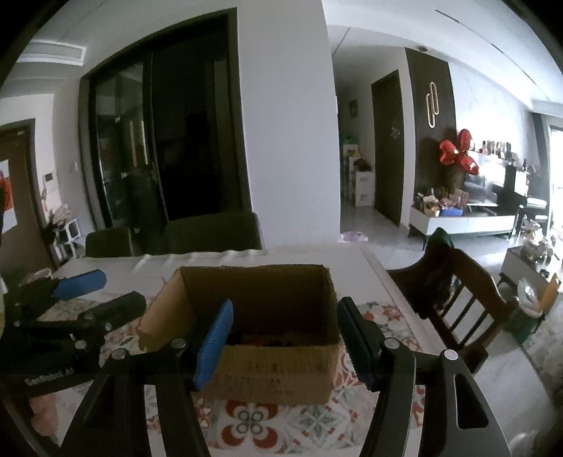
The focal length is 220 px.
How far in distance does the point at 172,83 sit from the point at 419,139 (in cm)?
244.4

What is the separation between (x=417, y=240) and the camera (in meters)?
2.24

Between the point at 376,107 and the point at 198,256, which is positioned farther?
the point at 376,107

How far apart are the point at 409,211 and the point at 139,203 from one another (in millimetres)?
2841

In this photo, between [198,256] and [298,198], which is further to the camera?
[298,198]

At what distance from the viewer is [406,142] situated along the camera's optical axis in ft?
6.86

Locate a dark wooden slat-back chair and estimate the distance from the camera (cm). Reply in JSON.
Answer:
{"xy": [454, 299], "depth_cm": 43.1}

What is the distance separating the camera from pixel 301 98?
112.6 centimetres

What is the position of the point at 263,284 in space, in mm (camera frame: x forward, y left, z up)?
(318, 33, -63)

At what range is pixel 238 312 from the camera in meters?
0.35

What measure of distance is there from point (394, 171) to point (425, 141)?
72.0cm

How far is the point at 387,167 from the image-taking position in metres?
2.77

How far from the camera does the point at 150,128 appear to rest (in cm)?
124.4

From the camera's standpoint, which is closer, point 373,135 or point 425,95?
point 425,95

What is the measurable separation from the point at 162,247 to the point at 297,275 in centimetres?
177.8

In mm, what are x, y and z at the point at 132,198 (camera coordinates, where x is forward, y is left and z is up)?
(1495, 1304, 374)

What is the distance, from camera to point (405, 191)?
2324mm

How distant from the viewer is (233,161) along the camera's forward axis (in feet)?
4.58
